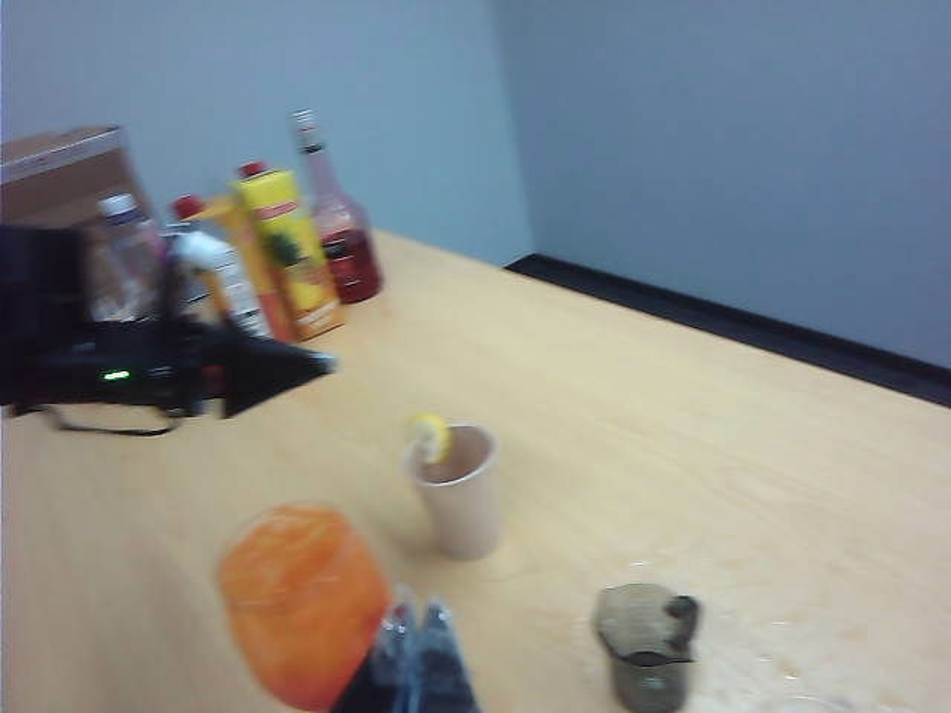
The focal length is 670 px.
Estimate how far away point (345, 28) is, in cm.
202.4
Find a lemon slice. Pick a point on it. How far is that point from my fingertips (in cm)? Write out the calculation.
Where the fingertips would meet: pixel (420, 617), depth ≈ 9.6 cm
Lemon slice: pixel (427, 427), depth ≈ 55.7 cm
Forward = object depth − fingertip depth = 55.7 − 9.6 = 46.1 cm
Right of the fingertips ≈ -3.8 cm
Down from the fingertips ≈ 2.3 cm
Straight-line distance = √(forward² + right² + down²) = √(46.1² + (-3.8)² + 2.3²) = 46.3 cm
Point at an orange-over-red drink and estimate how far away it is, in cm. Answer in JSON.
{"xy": [302, 585], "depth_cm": 30.5}
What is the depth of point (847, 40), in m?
1.47
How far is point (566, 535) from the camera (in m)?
0.57
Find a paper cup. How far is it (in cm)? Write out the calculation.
Position in the image: (456, 489)
Edge pixels: (448, 450), (492, 548)
Apparent span = √((492 − 448)² + (548 − 450)²) = 107 px
True span ≈ 8.8 cm
Distance = focal length × true span / apparent span = 670 × 8.8 / 107 = 55.1 cm
